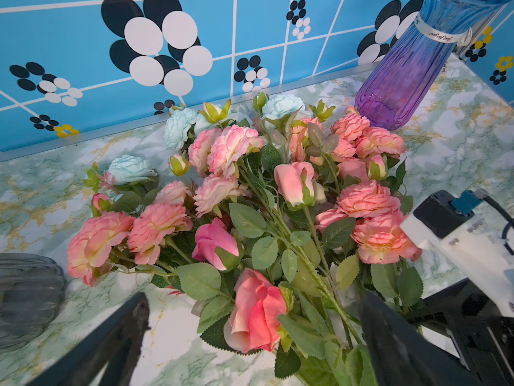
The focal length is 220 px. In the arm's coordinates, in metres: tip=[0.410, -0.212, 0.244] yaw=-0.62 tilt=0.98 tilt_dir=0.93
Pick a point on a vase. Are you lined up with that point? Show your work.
Vase: at (394, 89)
Going straight down, the gripper lands at: (245, 307)
Gap right in the image ≈ 0.245 m
Gap up in the image ≈ 0.298 m
Image right, in the arm's axes = (cos(yaw), sin(yaw)) = (cos(-0.62), sin(-0.62)) = (0.814, -0.581)
Image up, in the arm's axes = (-sin(yaw), cos(yaw)) = (0.581, 0.814)
Move = gap right · image right + gap up · image up = 0.245 · (0.814, -0.581) + 0.298 · (0.581, 0.814) = (0.373, 0.100) m
New position = tip + move = (0.410, -0.212) + (0.373, 0.100) = (0.783, -0.112) m
Distance to move = √(0.373² + 0.100²) = 0.386 m
Lined up (within 0.02 m)? 0.386 ≥ 0.02, so no
